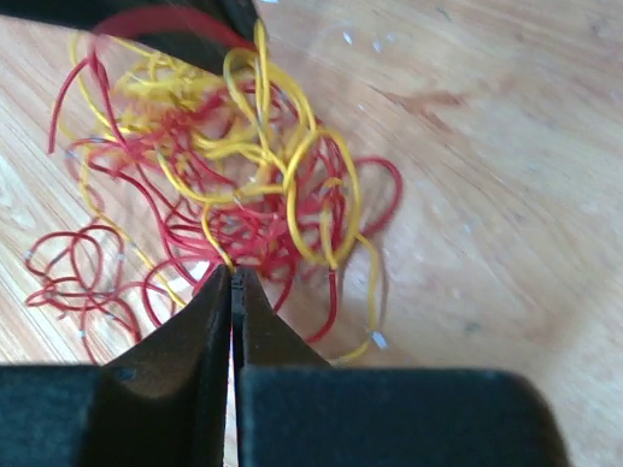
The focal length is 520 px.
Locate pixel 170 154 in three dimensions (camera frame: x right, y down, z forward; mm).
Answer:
(-51, -29, 182)

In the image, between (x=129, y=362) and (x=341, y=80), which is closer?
(x=129, y=362)

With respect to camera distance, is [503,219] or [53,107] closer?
[503,219]

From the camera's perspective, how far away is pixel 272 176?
167 mm

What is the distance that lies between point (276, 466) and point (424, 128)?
139mm

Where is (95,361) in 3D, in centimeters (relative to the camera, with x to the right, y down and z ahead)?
(-8.2, 4.9, 19.0)

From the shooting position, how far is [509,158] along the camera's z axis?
14.7 centimetres

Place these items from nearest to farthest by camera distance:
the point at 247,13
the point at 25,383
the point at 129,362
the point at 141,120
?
the point at 25,383
the point at 129,362
the point at 247,13
the point at 141,120

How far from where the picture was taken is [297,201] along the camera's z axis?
16.5cm

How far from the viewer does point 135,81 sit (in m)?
0.201

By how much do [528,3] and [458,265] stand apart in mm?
78

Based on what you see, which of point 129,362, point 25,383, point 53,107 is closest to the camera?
point 25,383

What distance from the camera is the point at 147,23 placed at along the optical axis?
12.6cm

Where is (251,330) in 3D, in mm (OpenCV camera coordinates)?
(-11, 18, 95)

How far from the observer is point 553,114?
0.475 ft

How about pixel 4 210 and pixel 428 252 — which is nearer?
pixel 428 252

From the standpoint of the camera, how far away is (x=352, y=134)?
0.543 ft

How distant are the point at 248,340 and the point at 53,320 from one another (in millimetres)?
147

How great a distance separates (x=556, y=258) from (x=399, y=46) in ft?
0.255

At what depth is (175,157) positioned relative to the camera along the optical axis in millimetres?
181

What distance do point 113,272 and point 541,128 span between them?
15.2 centimetres

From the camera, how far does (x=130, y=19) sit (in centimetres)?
12.6
